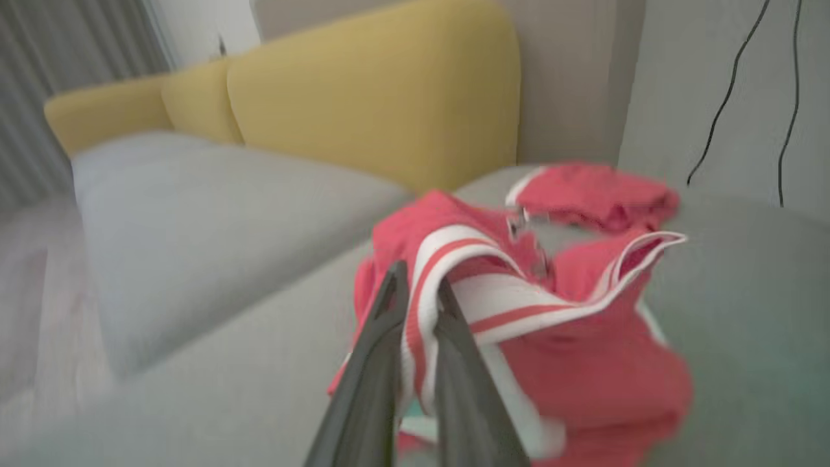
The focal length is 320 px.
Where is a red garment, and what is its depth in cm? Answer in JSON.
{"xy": [600, 198], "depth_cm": 35.8}
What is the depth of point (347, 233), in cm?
55.5
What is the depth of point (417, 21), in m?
0.58
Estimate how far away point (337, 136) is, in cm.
85.7
